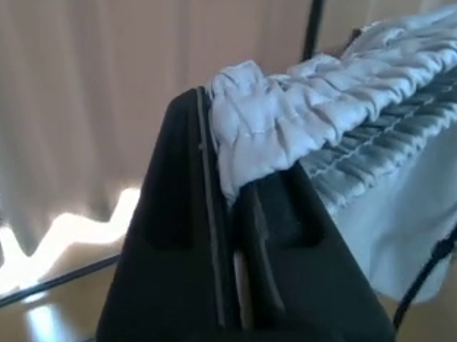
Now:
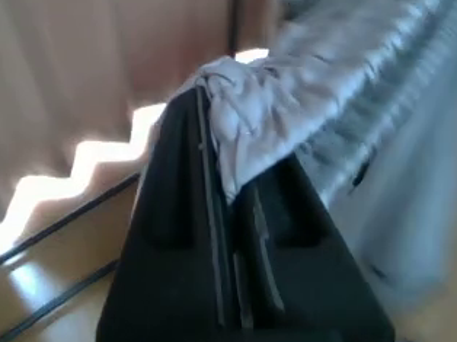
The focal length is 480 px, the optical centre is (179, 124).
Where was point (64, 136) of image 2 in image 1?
[110, 179]
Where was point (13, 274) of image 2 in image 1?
[31, 313]
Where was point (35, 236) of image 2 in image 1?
[61, 277]
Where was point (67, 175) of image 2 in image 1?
[106, 220]
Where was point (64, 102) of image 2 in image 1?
[116, 145]
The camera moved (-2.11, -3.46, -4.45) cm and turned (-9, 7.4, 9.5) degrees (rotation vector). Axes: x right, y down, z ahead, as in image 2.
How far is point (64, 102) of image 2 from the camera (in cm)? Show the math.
In image 1: (116, 145)
Lens distortion: small
Without the rotation = (116, 145) rotated by (9, -7.4, -9.5) degrees = (49, 85)
Shift in y = 85 − 102 = -17 px
Pixels from centre = 85 − 124 = -39 px
Depth = (focal length × move down − pixels from centre × move ahead) ÷ shift = (480 × (-3.46) − (-39) × (-4.45)) ÷ (-17) = (-1660.8 − 173.55) ÷ (-17) = -1834.35 ÷ (-17) = 107.9 cm
